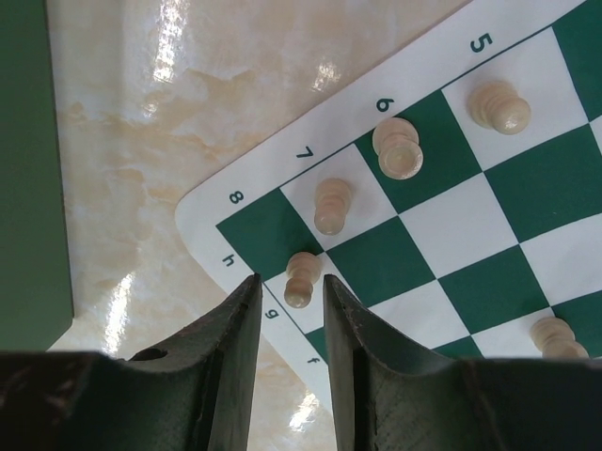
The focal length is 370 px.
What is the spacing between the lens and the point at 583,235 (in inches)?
5.85

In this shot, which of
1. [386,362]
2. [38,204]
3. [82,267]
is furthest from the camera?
[82,267]

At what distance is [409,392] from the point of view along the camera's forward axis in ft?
0.15

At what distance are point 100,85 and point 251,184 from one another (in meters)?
0.08

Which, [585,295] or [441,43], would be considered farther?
[585,295]

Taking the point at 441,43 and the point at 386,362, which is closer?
the point at 386,362

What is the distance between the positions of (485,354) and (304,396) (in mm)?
104

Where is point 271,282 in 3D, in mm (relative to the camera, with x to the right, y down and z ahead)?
(-15, 27, 184)

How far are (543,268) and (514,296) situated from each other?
0.70 inches

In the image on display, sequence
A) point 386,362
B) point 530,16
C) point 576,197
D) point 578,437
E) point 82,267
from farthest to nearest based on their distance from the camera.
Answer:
1. point 82,267
2. point 576,197
3. point 530,16
4. point 386,362
5. point 578,437

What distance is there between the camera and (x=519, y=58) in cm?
12.6

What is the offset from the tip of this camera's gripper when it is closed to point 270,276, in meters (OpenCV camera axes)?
(-0.011, 0.004, 0.034)

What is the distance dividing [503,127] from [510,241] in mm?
62

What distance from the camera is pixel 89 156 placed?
171 mm

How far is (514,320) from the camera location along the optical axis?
171 millimetres

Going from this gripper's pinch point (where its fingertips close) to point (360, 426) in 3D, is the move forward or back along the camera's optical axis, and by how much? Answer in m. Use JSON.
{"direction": "back", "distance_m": 0.084}

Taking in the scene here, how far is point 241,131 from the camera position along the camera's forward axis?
0.15m

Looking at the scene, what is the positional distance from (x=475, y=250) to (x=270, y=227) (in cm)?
9.1

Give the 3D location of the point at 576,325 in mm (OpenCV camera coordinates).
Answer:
(126, 45, 167)

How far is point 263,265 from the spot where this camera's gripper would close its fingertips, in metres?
0.03

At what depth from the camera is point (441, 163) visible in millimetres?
146

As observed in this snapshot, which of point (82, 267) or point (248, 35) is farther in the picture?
point (82, 267)

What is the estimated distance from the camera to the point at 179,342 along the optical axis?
0.08 meters

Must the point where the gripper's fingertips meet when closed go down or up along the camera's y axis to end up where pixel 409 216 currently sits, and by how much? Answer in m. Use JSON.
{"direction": "up", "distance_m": 0.025}

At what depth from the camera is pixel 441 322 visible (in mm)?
178

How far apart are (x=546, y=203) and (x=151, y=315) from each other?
0.662ft

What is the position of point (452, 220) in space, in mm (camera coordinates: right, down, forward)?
(64, -3, 155)
